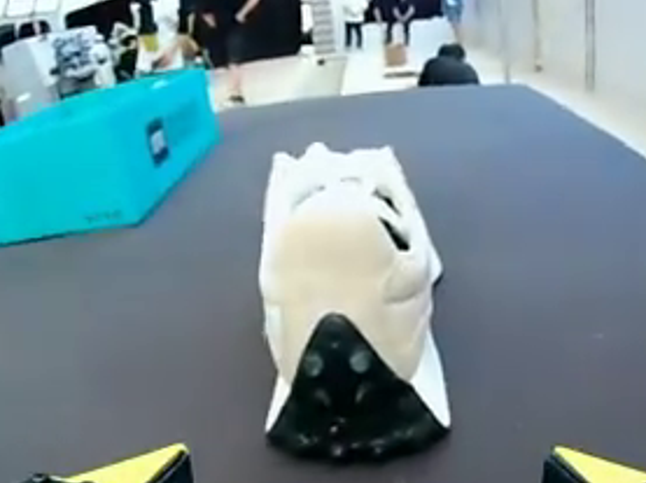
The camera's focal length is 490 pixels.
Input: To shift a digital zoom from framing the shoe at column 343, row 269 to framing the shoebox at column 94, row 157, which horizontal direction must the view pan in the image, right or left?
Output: left
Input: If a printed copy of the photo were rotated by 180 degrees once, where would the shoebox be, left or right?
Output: right
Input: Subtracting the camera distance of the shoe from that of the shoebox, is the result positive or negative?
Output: positive
